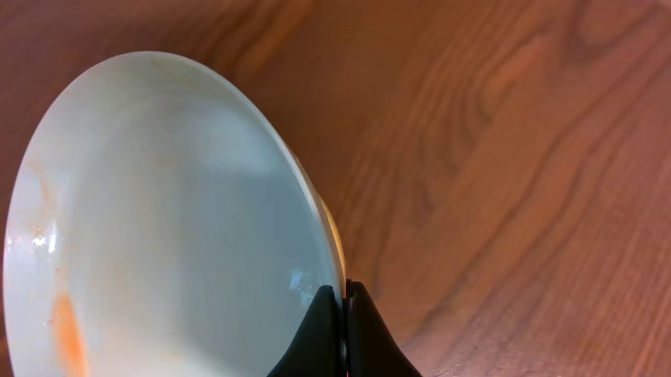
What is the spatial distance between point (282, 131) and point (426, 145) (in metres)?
0.11

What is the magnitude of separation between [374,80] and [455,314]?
0.619 ft

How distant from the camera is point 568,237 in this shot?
25.1cm

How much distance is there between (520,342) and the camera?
232mm

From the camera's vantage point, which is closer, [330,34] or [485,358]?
[485,358]

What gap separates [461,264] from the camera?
0.24m

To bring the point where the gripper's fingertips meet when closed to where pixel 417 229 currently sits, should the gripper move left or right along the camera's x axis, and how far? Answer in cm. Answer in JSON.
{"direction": "right", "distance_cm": 6.3}

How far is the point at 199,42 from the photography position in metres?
0.28

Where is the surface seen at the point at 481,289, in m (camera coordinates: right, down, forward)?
(0.106, 0.073, 0.240)

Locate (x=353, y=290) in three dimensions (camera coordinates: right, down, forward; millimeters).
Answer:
(5, 27, 87)

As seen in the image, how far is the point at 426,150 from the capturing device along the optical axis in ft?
0.87

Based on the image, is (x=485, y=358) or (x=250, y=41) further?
(x=250, y=41)

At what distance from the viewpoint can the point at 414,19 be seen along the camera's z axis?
0.29m

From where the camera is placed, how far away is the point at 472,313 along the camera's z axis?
0.24 metres

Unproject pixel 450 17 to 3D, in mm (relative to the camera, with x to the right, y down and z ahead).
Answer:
(103, -148, 294)

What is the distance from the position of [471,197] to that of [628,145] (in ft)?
0.46

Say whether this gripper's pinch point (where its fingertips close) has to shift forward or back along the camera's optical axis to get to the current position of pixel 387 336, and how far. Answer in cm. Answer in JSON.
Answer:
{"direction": "back", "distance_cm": 3.0}

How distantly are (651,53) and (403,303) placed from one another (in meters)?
0.30

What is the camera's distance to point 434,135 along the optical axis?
0.27m

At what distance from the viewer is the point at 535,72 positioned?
0.928 ft

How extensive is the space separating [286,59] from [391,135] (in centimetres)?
10.8

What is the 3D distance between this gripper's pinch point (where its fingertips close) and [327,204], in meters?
0.16

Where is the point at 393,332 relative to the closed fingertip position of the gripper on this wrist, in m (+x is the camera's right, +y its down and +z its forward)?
(0.042, 0.065, 0.138)

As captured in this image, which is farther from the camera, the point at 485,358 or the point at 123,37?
the point at 123,37

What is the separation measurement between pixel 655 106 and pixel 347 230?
27.5cm
